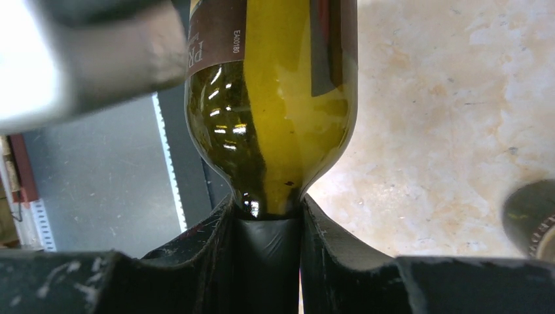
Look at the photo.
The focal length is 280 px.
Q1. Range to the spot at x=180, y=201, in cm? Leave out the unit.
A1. 42.1

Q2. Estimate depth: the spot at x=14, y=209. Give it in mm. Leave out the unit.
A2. 563

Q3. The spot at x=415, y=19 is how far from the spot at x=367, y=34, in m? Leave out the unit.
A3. 0.046

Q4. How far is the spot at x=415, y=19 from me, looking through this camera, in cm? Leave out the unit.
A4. 27.1

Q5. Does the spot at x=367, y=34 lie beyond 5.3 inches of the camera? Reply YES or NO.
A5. YES

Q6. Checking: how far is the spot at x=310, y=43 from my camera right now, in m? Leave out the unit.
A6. 0.096

